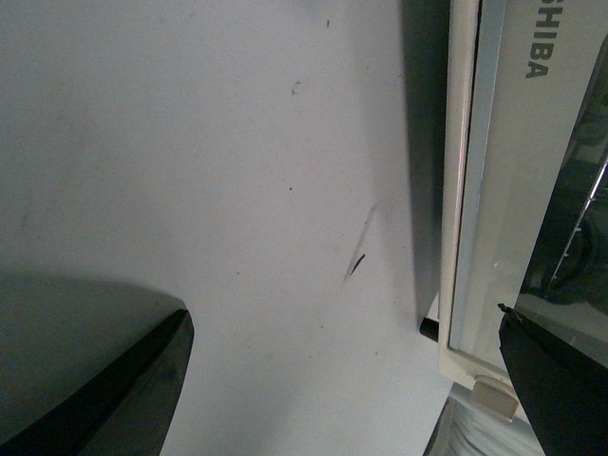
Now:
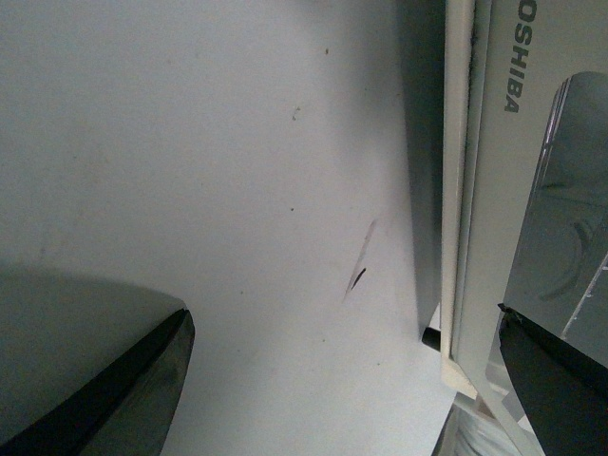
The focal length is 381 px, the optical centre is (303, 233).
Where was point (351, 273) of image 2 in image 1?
[351, 258]
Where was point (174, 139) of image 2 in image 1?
[167, 105]
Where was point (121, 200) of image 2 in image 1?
[110, 169]
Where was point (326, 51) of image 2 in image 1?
[327, 23]
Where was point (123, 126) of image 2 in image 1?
[112, 88]
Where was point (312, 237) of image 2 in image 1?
[311, 219]
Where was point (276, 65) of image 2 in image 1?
[276, 33]
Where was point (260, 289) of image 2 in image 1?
[258, 271]
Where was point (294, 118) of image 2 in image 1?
[293, 92]
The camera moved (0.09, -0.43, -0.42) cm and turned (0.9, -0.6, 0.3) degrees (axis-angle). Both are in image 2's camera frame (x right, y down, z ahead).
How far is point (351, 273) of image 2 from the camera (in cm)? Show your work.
Match in image 1: (351, 258)
Lens distortion: small
Corrected for the turn = (351, 258) rotated by (-0.9, 0.6, -0.3) degrees = (355, 264)
Disparity in y = 264 - 273 = -9 px, too small to triangulate
Depth ~ 17.9 cm
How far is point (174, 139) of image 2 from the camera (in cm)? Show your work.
Match in image 1: (167, 105)
Lens distortion: small
Corrected for the turn = (167, 105) rotated by (-0.9, 0.6, -0.3) degrees = (172, 113)
Disparity in y = 113 - 139 = -26 px
Pixels from centre = 113 - 233 = -120 px
Depth = (focal length * move down - pixels from centre * move ahead) / disparity = (381 * (-0.43) - (-120) * (-0.42)) / (-26) = (-163.83 - 50.4) / (-26) = -214.23 / (-26) = 8.2 cm
